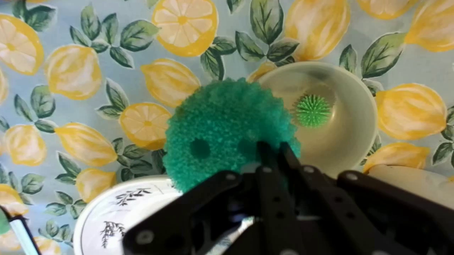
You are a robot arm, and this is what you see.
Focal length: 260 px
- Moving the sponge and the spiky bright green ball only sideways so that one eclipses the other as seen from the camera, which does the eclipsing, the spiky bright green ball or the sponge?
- The sponge
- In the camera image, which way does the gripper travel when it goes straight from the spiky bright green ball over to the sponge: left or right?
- Left
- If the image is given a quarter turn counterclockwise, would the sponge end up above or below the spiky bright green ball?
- Below
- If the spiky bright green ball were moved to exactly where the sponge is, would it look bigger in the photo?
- Yes
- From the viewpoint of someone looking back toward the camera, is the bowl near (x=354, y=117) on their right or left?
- Left
